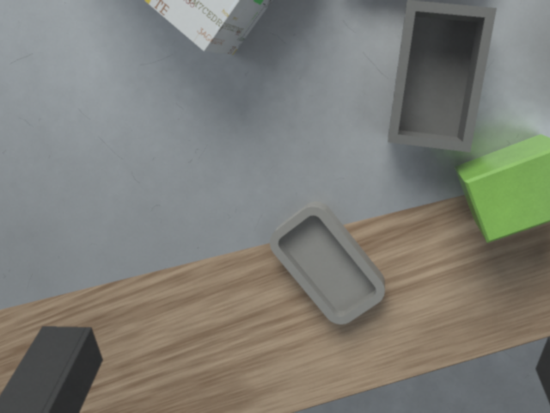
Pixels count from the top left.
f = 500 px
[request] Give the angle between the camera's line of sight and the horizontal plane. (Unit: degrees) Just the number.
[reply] 71
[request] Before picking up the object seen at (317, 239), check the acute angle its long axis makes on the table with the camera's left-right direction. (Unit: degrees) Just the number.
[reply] 50
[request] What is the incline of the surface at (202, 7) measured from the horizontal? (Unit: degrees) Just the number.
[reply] 0
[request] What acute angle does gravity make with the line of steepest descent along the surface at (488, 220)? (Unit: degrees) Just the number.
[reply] 90
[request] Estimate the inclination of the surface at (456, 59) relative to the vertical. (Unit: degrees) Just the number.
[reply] 90
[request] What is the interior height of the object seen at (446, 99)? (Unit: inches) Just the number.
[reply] 1
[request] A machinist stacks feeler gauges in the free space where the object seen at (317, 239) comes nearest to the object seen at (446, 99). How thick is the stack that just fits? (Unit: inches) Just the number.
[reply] 2
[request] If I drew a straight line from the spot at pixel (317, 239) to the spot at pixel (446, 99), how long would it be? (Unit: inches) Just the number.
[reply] 5
